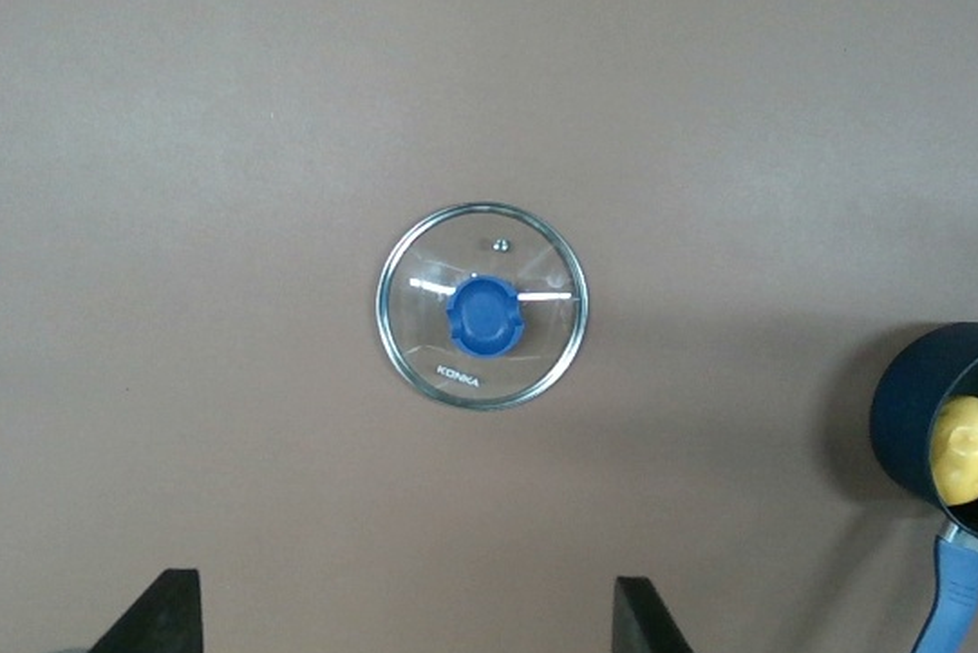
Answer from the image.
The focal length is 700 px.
Lining up with the lid at (479,288) — what's the left/right and up/down move for the gripper?
A) right 3.0cm; down 7.7cm B) left 3.0cm; up 7.7cm C) left 3.0cm; down 7.7cm D) right 3.0cm; up 7.7cm
D)
How far does the TCP still need to travel forward to reach the level of the lid at (479,288)?
A) 37.0cm B) 90.0cm C) 57.7cm
A)
